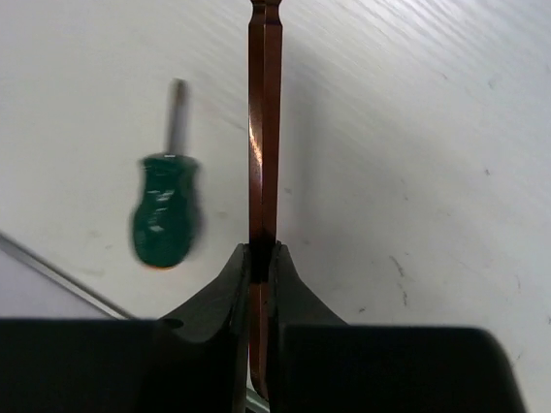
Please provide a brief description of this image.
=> A black gripper holds a long, shiny brown rod with flat sides above a whitish surface on which a screwdriver with a green handle lies.
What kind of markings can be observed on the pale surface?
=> The pale surface bears scattered dark specks and scuff marks.
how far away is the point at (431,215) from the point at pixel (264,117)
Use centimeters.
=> 11.9 centimeters.
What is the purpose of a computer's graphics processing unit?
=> A graphics processing unit performs many calculations in parallel, chiefly to render images and video.
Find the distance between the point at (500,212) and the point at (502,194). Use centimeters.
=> 1.0 centimeters.
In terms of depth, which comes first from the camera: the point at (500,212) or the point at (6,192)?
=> The point at (500,212).
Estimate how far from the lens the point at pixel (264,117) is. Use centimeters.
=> 11.6 centimeters.
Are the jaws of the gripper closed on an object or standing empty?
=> The jaws are closed on a long brown object.
